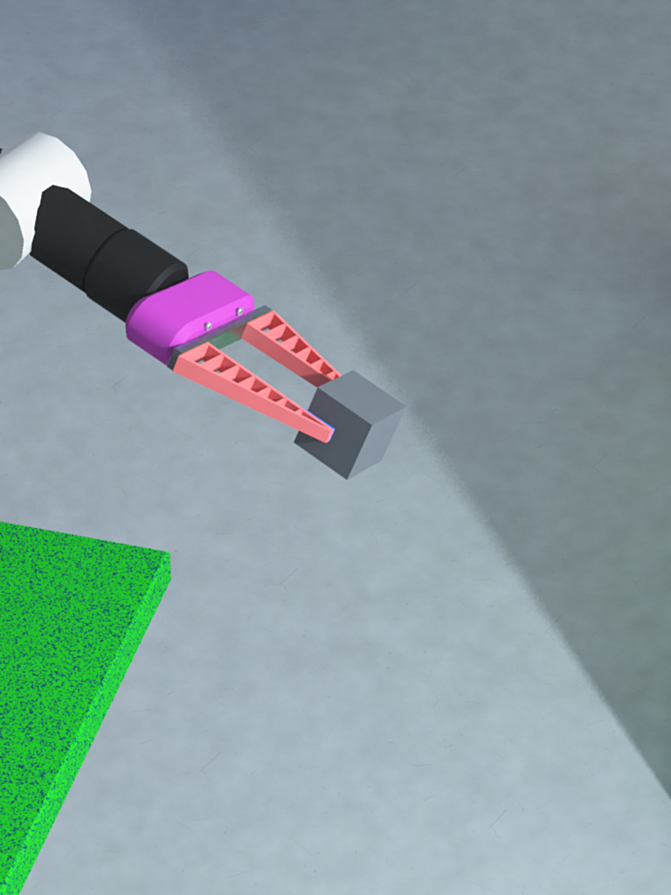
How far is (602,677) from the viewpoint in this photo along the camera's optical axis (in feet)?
9.707

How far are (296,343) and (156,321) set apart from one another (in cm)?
9.8

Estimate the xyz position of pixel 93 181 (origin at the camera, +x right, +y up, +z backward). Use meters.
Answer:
(-0.389, 0.427, -3.861)

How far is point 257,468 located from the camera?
10.759ft

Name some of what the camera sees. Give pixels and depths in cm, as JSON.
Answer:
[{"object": "cube", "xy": [353, 424], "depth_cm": 133.8}]

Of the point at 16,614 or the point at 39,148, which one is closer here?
the point at 39,148

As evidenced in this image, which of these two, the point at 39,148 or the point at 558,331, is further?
the point at 558,331

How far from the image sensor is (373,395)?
1359mm

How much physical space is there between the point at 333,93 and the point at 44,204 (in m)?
2.735

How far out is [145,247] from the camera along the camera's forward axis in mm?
1393

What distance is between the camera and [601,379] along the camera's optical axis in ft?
11.322

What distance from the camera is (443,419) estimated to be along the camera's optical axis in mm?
3370

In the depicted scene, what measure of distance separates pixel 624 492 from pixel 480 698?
45.6 centimetres

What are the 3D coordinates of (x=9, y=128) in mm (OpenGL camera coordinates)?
(-541, 528, -3989)

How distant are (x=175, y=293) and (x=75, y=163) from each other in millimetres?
115

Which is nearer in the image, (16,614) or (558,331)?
(16,614)

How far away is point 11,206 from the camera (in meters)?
1.392

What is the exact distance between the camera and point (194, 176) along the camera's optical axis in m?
3.878
